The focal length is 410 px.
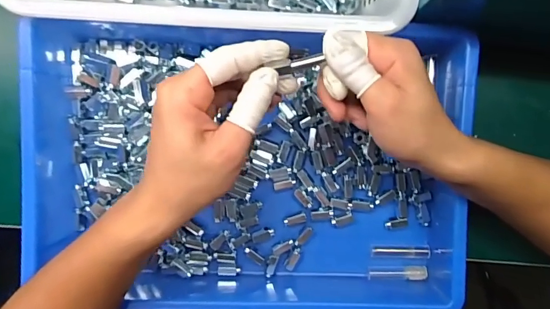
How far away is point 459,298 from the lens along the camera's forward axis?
0.34 meters

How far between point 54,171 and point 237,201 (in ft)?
0.53

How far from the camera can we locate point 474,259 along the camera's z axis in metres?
0.43

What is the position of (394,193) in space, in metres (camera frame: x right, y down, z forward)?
(0.116, 0.038, 0.391)

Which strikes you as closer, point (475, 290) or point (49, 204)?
point (49, 204)

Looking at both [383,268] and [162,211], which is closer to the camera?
[162,211]

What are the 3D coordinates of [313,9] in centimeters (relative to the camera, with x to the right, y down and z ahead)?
(3.6, -13.5, 38.4)

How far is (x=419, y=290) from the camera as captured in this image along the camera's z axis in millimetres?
380

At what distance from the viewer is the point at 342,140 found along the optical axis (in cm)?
38.9

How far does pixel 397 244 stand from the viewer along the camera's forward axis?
0.39 m

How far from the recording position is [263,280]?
0.40 meters

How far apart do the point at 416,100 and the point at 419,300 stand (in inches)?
8.10

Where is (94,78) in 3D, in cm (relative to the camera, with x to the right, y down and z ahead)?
(-16.4, -6.9, 38.7)

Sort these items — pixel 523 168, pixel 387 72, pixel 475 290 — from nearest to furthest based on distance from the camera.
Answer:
pixel 387 72 → pixel 523 168 → pixel 475 290

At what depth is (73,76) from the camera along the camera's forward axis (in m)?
0.39

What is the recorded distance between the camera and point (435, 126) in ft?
0.87

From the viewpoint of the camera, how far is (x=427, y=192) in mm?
389

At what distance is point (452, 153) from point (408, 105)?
0.05 metres

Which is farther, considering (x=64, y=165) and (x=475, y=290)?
(x=475, y=290)

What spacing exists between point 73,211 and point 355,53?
0.30 metres

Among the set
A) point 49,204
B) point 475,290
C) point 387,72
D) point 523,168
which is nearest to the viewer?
point 387,72

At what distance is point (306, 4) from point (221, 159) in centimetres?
20.4

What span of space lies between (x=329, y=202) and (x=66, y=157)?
9.63 inches
